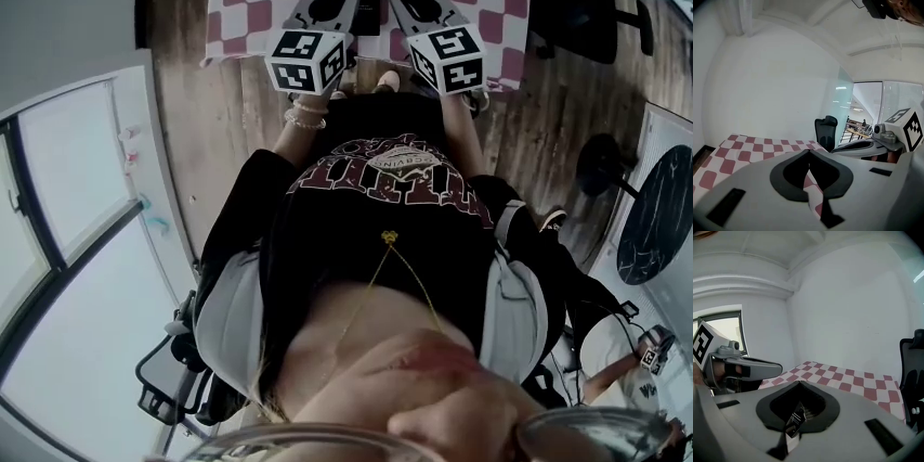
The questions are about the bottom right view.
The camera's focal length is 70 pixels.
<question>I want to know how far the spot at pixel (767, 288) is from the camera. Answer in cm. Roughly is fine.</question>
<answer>87</answer>
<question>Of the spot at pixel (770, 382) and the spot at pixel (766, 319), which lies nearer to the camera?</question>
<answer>spot at pixel (770, 382)</answer>
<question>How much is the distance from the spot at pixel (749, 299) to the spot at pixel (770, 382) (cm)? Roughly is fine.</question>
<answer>147</answer>
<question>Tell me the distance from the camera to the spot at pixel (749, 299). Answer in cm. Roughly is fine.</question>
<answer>83</answer>
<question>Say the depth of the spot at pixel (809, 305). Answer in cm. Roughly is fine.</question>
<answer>115</answer>
